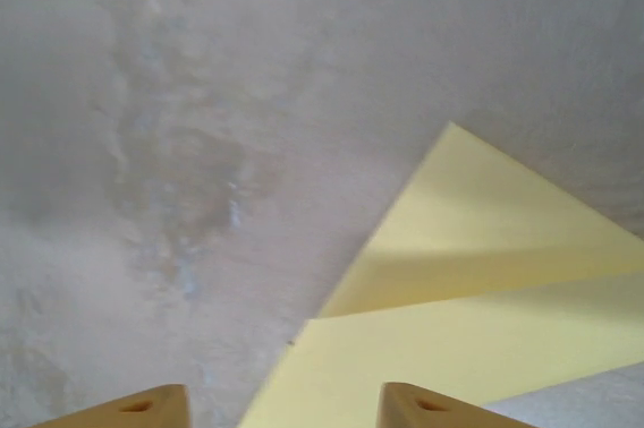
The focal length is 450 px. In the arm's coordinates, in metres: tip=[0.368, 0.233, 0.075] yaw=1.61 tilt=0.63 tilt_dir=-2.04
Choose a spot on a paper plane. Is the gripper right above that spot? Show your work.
Paper plane: pixel (467, 314)
Spot straight below the gripper: (393, 315)
Error right in the picture ≈ 0.023 m
Error up in the picture ≈ 0.005 m
Picture right, in the arm's axes = (cos(yaw), sin(yaw)) = (cos(1.61), sin(1.61)) = (-0.039, 0.999)
Picture up, in the arm's axes = (-sin(yaw), cos(yaw)) = (-0.999, -0.039)
Move = error right × picture right + error up × picture up = 0.023 × (-0.039, 0.999) + 0.005 × (-0.999, -0.039) = (-0.006, 0.023) m
New position = tip + move = (0.368, 0.233) + (-0.006, 0.023) = (0.362, 0.256) m
Length of the move = √((-0.006)² + 0.023²) = 0.024 m
Lined up (within 0.02 m)? 0.024 ≥ 0.02, so no
